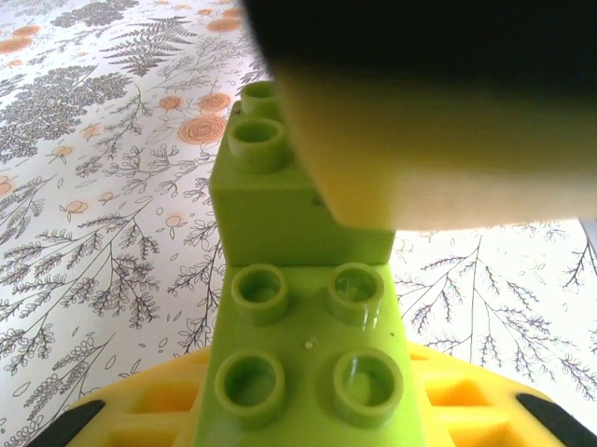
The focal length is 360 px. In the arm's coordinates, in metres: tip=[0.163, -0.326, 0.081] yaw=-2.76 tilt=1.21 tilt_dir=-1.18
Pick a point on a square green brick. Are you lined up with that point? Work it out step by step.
Square green brick: at (280, 200)
Going straight down, the gripper lands at: (308, 356)
Gap right in the picture ≈ -0.003 m
Gap up in the picture ≈ 0.004 m
Picture right, in the arm's axes = (cos(yaw), sin(yaw)) = (cos(-2.76), sin(-2.76)) = (-0.928, -0.372)
Picture up, in the arm's axes = (-sin(yaw), cos(yaw)) = (0.372, -0.928)
Move = gap right × picture right + gap up × picture up = -0.003 × (-0.928, -0.372) + 0.004 × (0.372, -0.928) = (0.004, -0.003) m
New position = tip + move = (0.163, -0.326) + (0.004, -0.003) = (0.167, -0.329) m
Distance to move = √(0.004² + (-0.003)²) = 0.005 m
Lined up (within 0.02 m)? 0.005 < 0.02, so yes
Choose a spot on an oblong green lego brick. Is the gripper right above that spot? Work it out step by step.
Oblong green lego brick: at (303, 358)
Going straight down, the gripper lands at: (308, 356)
Gap right in the picture ≈ 0.001 m
Gap up in the picture ≈ -0.017 m
Picture right, in the arm's axes = (cos(yaw), sin(yaw)) = (cos(-2.76), sin(-2.76)) = (-0.928, -0.372)
Picture up, in the arm's axes = (-sin(yaw), cos(yaw)) = (0.372, -0.928)
Move = gap right × picture right + gap up × picture up = 0.001 × (-0.928, -0.372) + (-0.017) × (0.372, -0.928) = (-0.007, 0.015) m
New position = tip + move = (0.163, -0.326) + (-0.007, 0.015) = (0.156, -0.311) m
Distance to move = √((-0.007)² + 0.015²) = 0.017 m
Lined up (within 0.02 m)? 0.017 < 0.02, so yes
